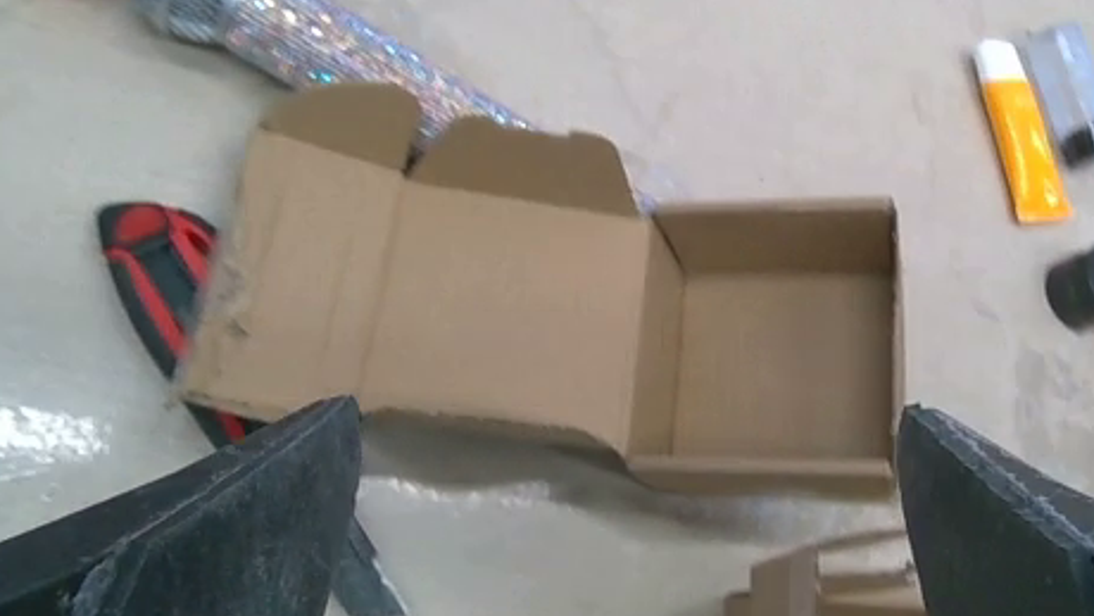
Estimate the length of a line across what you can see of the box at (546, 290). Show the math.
True size ≈ 26.9 cm
Edges: (227, 235), (900, 352)
Size in the image = √((900 − 227)² + (352 − 235)²) = 683 px
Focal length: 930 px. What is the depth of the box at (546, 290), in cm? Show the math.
Depth = focal length × true size / size in the image = 930 × 26.9 / 683 = 36.6 cm
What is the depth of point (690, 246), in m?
0.42
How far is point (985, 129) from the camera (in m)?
0.58
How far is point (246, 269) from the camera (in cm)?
33.4
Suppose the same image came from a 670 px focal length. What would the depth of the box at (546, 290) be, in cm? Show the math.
Depth = focal length × true size / size in the image = 670 × 26.9 / 683 = 26.4 cm
